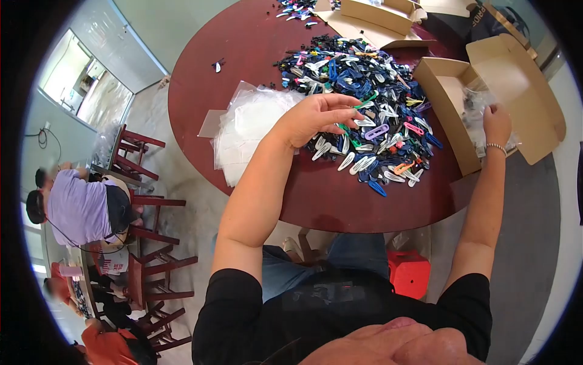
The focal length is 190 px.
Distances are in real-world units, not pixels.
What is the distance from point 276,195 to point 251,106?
229mm

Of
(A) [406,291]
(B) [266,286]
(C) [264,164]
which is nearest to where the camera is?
(C) [264,164]

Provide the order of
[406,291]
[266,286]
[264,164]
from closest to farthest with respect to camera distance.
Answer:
[264,164], [266,286], [406,291]

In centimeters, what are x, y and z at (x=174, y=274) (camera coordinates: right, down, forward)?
(-102.5, 70.8, 104.1)

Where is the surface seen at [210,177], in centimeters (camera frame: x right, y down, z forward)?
(-21.1, -1.2, 36.9)

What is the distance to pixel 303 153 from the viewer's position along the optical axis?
0.374 meters

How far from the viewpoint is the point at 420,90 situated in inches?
15.48

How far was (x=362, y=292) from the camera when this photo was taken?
0.823 ft

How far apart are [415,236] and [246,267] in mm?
1217

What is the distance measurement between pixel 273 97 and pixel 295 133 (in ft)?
0.609

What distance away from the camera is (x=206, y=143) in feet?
1.274

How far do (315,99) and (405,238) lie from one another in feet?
3.856

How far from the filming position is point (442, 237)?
0.912 meters

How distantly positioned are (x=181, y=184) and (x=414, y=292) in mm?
1823

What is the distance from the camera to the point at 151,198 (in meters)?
1.016

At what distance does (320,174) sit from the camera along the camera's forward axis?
0.369m

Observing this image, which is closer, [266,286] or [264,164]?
[264,164]

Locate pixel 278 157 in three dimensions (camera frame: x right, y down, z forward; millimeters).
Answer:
(-46, -40, 288)

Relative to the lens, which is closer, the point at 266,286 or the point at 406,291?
the point at 266,286

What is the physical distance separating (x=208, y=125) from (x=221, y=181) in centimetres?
15.7

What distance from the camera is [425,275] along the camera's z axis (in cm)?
81.3

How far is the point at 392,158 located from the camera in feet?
1.167
